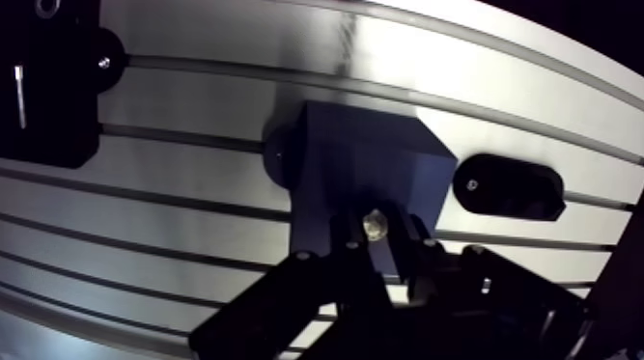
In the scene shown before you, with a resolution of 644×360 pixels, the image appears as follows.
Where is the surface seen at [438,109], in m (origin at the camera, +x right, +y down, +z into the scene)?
(0.078, -0.047, 0.237)

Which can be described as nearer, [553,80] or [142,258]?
[553,80]

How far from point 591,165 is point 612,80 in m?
0.076

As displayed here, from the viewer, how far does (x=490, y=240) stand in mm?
292

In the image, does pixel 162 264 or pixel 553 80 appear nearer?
pixel 553 80

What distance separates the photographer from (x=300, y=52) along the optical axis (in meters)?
0.215

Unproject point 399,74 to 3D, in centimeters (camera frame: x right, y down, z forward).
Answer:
(4.9, -6.6, 22.4)

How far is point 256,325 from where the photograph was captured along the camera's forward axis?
9.7 centimetres

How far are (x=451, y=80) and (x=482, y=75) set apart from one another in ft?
0.077

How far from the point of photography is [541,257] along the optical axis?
299 millimetres

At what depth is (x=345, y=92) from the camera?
22.8 cm

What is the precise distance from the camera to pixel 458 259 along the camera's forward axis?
0.429 feet

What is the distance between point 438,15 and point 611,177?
0.226m

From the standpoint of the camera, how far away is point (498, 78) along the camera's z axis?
22.6 centimetres

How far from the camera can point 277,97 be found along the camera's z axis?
22.7 centimetres

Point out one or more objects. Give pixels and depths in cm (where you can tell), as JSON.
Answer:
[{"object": "black box", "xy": [47, 84], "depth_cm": 19.8}, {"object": "blue block", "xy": [365, 157], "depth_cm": 17.0}, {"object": "bolt", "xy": [373, 225]}]

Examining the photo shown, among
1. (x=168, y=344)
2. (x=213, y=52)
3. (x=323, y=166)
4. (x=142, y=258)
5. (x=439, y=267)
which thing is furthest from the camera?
(x=168, y=344)

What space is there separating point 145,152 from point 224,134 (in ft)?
0.198
